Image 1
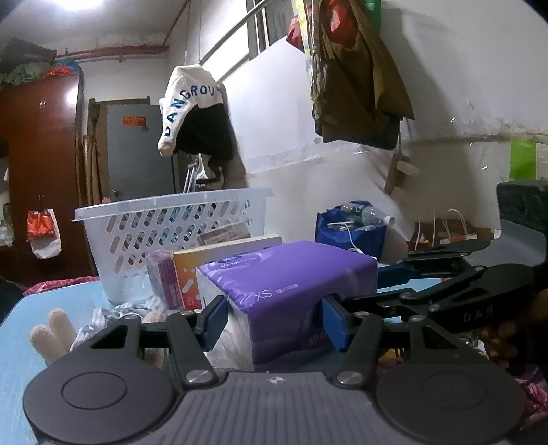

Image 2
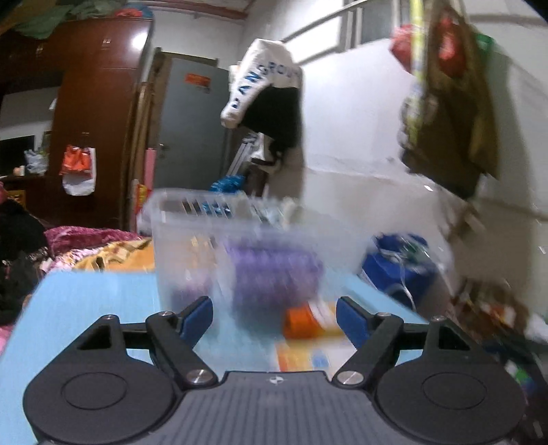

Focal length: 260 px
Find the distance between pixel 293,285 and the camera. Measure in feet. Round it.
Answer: Somewhere near 1 foot.
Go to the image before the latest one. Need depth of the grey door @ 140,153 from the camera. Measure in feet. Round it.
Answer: Roughly 8 feet from the viewpoint.
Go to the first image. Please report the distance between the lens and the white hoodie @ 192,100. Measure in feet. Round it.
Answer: Roughly 4 feet.
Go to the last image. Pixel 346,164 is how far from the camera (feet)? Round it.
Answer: Somewhere near 3 feet.
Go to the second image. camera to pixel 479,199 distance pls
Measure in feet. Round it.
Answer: Around 2 feet.
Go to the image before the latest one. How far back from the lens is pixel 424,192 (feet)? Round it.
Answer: Around 2 feet.
